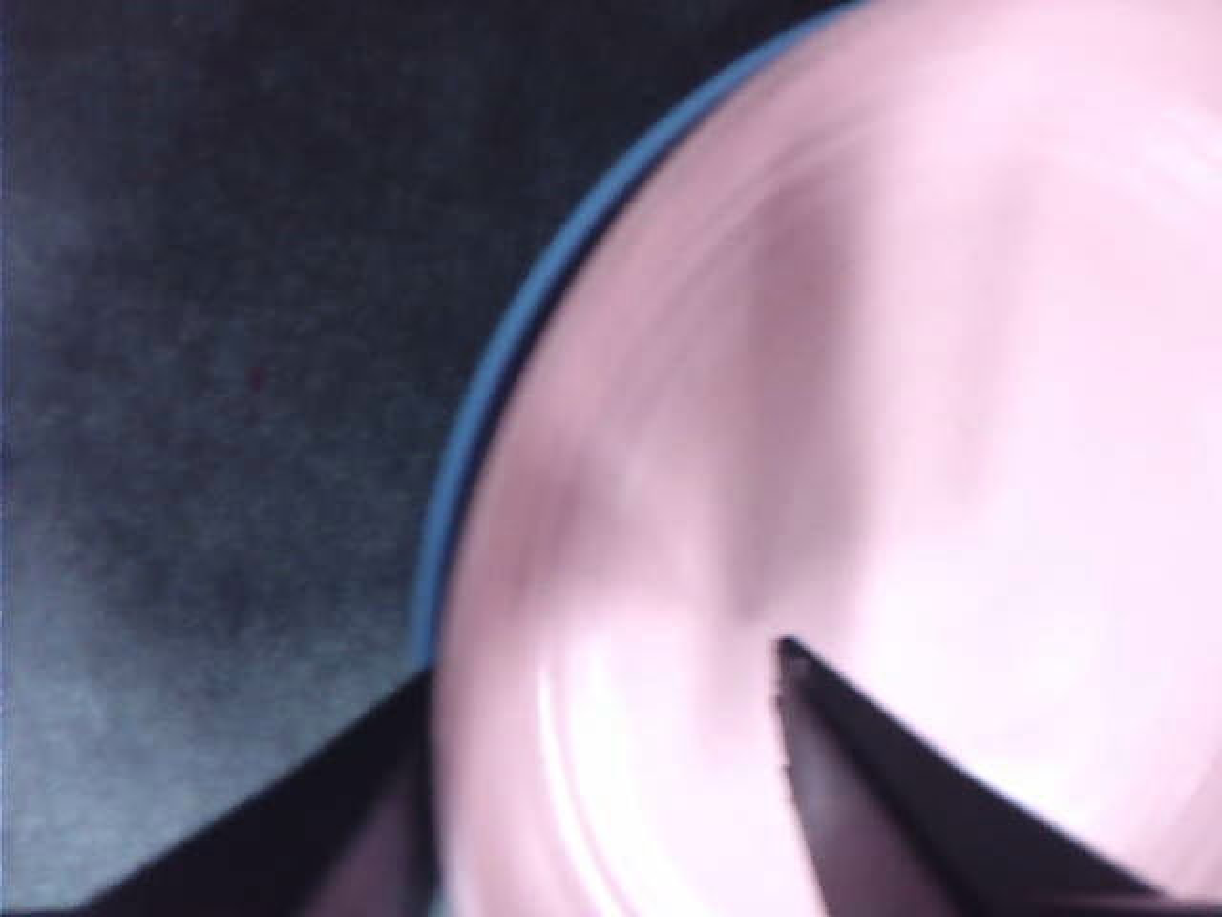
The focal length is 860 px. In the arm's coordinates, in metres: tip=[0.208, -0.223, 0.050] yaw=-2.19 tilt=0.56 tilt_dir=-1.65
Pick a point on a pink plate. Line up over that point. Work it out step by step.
Pink plate: pixel (860, 421)
Where the gripper would land: (632, 668)
Offset right in the picture: about 0.029 m
Offset up in the picture: about 0.034 m
Picture right, in the arm's axes = (cos(yaw), sin(yaw)) = (cos(-2.19), sin(-2.19)) = (-0.580, -0.814)
Picture up, in the arm's axes = (-sin(yaw), cos(yaw)) = (0.814, -0.580)
Move = offset right * picture right + offset up * picture up = 0.029 * (-0.580, -0.814) + 0.034 * (0.814, -0.580) = (0.011, -0.043) m
New position = tip + move = (0.208, -0.223) + (0.011, -0.043) = (0.219, -0.266) m
Distance to move = sqrt(0.011^2 + (-0.043)^2) = 0.044 m
Already lined up (within 0.02 m)? 0.044 >= 0.02, so no
